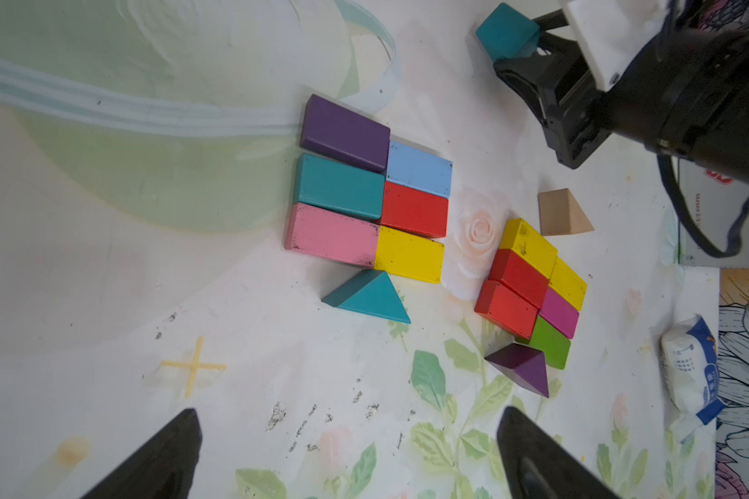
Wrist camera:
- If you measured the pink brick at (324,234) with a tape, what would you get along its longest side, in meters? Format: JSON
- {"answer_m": 0.061}
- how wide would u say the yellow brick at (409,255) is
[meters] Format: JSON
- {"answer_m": 0.029}
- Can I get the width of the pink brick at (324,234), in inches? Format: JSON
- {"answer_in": 1.1}
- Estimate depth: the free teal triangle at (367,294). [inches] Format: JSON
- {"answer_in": 7.5}
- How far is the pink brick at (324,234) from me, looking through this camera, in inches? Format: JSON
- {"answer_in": 7.7}
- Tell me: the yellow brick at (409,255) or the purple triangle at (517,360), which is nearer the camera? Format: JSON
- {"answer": "yellow brick"}
